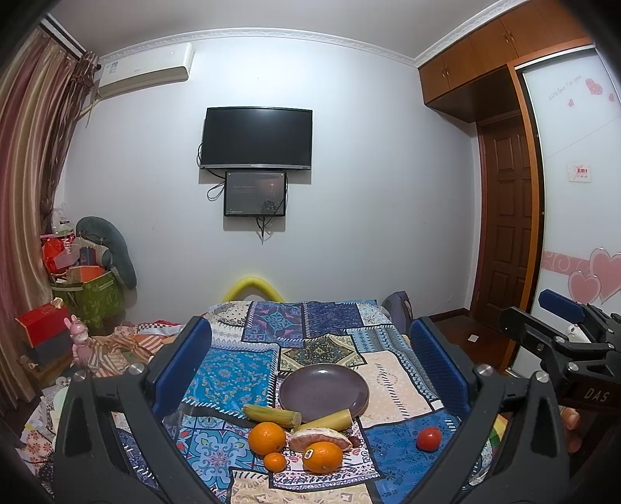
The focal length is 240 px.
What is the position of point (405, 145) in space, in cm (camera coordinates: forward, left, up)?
(168.3, -75.4, 83.4)

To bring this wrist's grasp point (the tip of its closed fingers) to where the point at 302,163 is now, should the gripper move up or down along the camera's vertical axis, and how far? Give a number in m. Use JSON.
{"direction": "up", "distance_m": 0.594}

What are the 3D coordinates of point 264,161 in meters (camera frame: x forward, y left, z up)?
(1.417, 0.299, 0.558)

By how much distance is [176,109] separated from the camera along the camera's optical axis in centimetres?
127.6

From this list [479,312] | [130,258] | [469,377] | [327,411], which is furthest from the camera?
[479,312]

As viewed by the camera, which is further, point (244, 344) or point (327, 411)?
point (244, 344)

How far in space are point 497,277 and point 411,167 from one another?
49.75 inches

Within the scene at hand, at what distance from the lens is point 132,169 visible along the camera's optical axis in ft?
4.156

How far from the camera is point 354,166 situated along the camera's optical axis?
1617 millimetres

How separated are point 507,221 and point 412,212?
0.933 metres

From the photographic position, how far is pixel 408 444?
0.298 metres

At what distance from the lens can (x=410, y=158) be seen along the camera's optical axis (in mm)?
1707

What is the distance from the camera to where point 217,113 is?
1.296 meters

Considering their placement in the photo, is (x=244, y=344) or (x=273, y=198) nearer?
(x=244, y=344)

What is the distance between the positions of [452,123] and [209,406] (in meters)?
2.588

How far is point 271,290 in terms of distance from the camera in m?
1.589

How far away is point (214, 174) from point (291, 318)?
1.102 m

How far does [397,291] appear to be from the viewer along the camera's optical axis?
184.6 centimetres

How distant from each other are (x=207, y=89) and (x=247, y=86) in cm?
29.4

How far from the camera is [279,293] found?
163.1 centimetres

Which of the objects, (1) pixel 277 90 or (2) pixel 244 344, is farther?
(1) pixel 277 90

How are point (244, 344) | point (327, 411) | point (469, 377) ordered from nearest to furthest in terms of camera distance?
1. point (469, 377)
2. point (327, 411)
3. point (244, 344)

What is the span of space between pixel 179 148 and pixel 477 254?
269.3 centimetres

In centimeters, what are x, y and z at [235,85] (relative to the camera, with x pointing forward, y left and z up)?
(134.3, 54.1, 117.1)

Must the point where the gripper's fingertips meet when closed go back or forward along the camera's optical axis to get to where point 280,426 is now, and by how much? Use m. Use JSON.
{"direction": "forward", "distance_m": 0.223}

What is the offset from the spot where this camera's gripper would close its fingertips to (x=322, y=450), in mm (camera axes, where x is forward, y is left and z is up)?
(131, -17, -264)

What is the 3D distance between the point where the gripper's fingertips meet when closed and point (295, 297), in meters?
1.564
